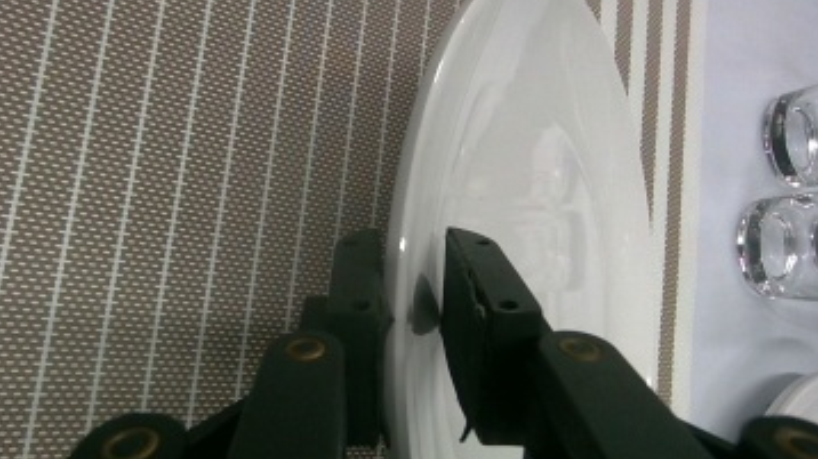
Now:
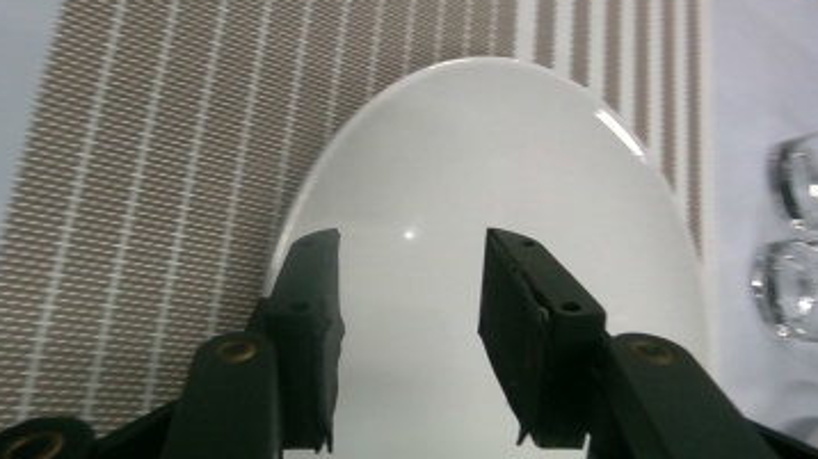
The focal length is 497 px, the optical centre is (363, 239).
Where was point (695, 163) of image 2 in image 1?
[680, 119]
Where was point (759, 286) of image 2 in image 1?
[743, 245]
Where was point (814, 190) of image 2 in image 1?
[811, 145]
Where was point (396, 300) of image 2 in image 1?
hidden
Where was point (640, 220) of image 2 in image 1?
[612, 179]
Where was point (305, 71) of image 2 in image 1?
[254, 33]
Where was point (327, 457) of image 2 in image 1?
hidden
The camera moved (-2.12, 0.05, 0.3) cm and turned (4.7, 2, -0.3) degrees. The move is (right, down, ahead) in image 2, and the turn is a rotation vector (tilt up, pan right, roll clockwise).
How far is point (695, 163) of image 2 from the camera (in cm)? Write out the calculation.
Match in image 1: (680, 119)
Lens distortion: small
With the camera's turn undone = (680, 119) rotated by (-4.7, -2, 0.3) degrees = (652, 165)
Shift in x = 652 - 695 = -43 px
Pixels from centre = 652 - 363 = 289 px
Depth = (focal length * move right - pixels from centre * move ahead) / shift = (497 * (-2.12) - 289 * 0.3) / (-43) = (-1053.64 - 86.7) / (-43) = -1140.34 / (-43) = 26.5 cm
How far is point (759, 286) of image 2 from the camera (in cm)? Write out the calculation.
Match in image 1: (743, 245)
Lens distortion: small
With the camera's turn undone = (743, 245) rotated by (-4.7, -2, 0.3) degrees = (718, 287)
Shift in x = 718 - 759 = -41 px
Pixels from centre = 718 - 363 = 355 px
Depth = (focal length * move right - pixels from centre * move ahead) / shift = (497 * (-2.12) - 355 * 0.3) / (-41) = (-1053.64 - 106.5) / (-41) = -1160.14 / (-41) = 28.3 cm
